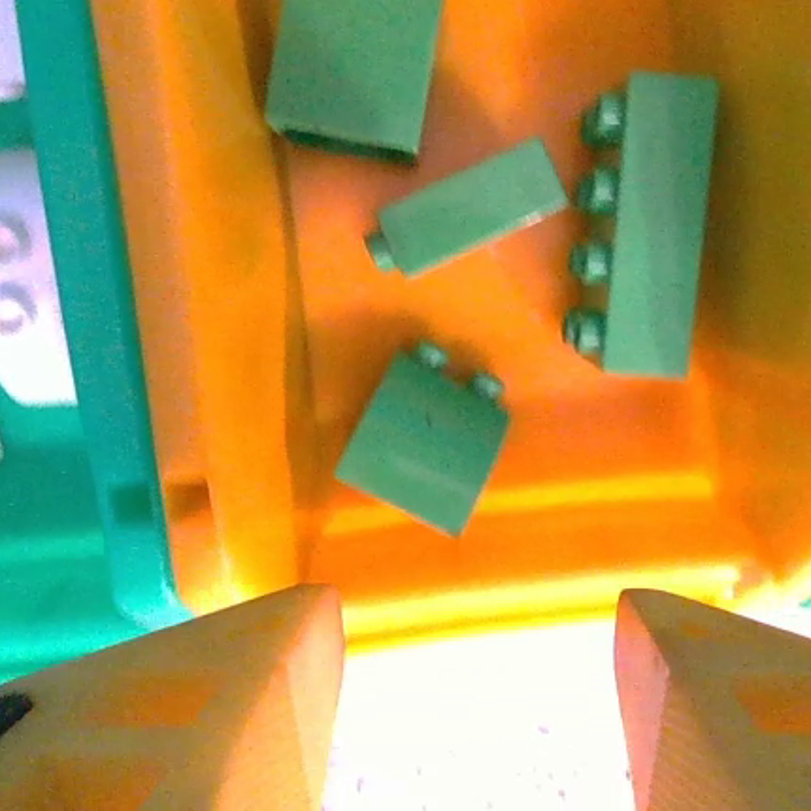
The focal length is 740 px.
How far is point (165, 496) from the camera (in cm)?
11.4
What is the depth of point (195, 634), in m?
0.075
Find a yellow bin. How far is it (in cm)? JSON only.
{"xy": [738, 485], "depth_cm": 17.1}
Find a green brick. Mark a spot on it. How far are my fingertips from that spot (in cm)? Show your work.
Where the fingertips would meet: pixel (477, 626), depth ~ 9.3 cm
Green brick: pixel (508, 193), depth ~ 15.3 cm
Ahead = object depth - fingertip depth = 15.3 - 9.3 = 6.0 cm
Right of the fingertips ~ 0.7 cm
Down from the fingertips ~ -6.8 cm
Total distance = sqrt(ahead**2 + right**2 + down**2) = sqrt(6.0**2 + 0.7**2 + (-6.8)**2) = 9.1 cm
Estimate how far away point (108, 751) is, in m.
0.056
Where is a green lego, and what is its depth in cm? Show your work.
Position in the image: (357, 38)
Edges: (280, 25), (434, 51)
Size in pixels = sqrt((434 - 280)**2 + (51 - 25)**2) = 156 px
Real size ~ 3.1 cm
Depth = focal length * real size / size in pixels = 740 * 3.1 / 156 = 14.7 cm
